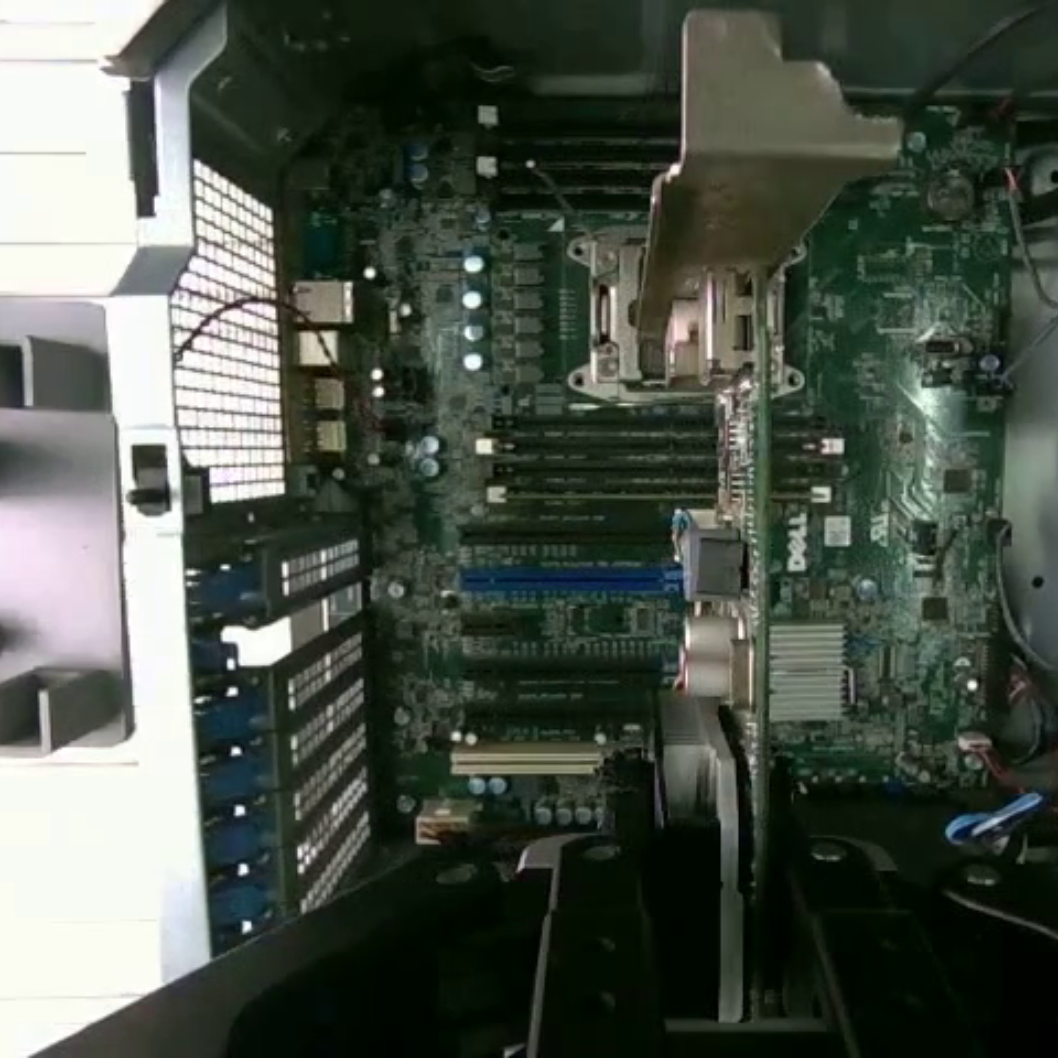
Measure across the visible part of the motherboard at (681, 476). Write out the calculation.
Real size ≈ 29.9 cm
Opposite edges: (322, 476), (999, 476)
Size in pixels = 999 - 322 = 677 px
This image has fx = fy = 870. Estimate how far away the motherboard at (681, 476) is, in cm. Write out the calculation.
Distance from the camera = focal length * real size / size in pixels = 870 * 29.9 / 677 = 38.4 cm
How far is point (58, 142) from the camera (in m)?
0.387
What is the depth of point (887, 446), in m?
0.387
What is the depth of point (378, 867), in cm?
37.7
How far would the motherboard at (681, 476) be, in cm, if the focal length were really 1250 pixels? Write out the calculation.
Distance from the camera = focal length * real size / size in pixels = 1250 * 29.9 / 677 = 55.2 cm
